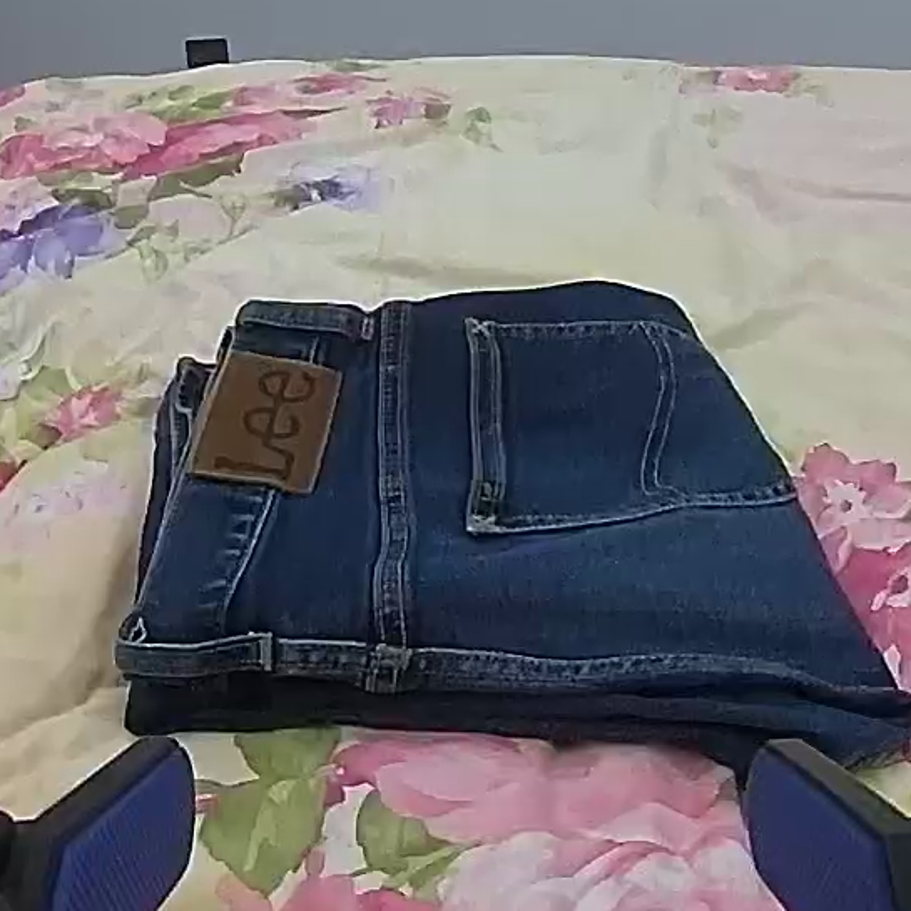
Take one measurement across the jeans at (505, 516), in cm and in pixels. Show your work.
True span ≈ 27.2 cm
Opposite edges: (150, 494), (812, 535)
Apparent span = √((812 - 150)² + (535 - 494)²) = 663 px
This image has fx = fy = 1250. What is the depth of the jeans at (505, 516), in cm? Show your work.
Distance from the camera = focal length × true span / apparent span = 1250 × 27.2 / 663 = 51.3 cm
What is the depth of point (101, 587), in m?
0.49
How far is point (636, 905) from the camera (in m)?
0.36
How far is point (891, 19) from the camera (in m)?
1.92
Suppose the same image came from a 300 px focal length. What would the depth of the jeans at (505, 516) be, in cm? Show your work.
Distance from the camera = focal length × true span / apparent span = 300 × 27.2 / 663 = 12.3 cm
